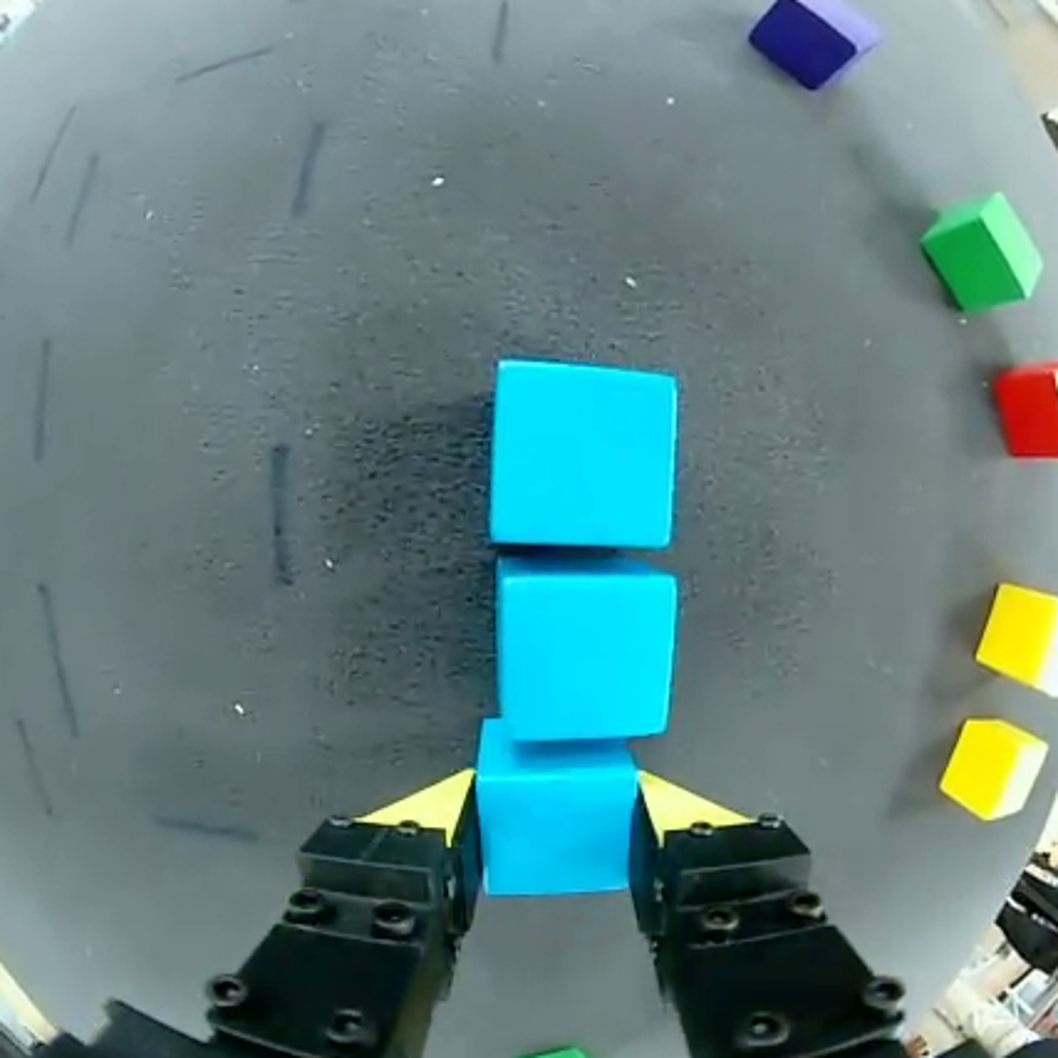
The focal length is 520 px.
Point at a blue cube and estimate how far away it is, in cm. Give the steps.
Pixel: (583, 434)
Edge pixels: (494, 451), (672, 460)
Apparent size = √((672 − 494)² + (460 − 451)²) = 178 px
Actual size ≈ 2.9 cm
Distance = focal length × actual size ÷ apparent size = 520 × 2.9 ÷ 178 = 8.5 cm
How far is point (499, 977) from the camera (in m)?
0.136
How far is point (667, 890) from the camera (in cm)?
7.0
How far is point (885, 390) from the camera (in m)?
0.120
